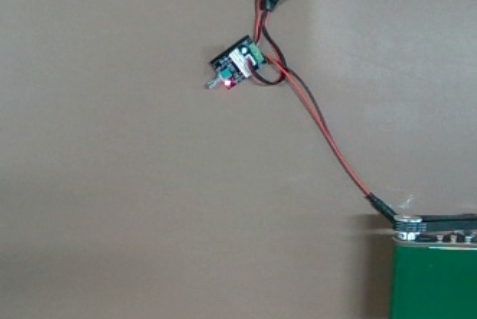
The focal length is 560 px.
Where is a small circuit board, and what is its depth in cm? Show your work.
Location: (242, 58)
Endpoints: (208, 84), (257, 49)
Size in the image = √((257 − 208)² + (84 − 49)²) = 60 px
Real size ≈ 6.3 cm
Depth = focal length × real size / size in the image = 560 × 6.3 / 60 = 58.8 cm
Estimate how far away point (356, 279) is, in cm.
62.0
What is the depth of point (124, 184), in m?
0.600
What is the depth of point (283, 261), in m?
0.615
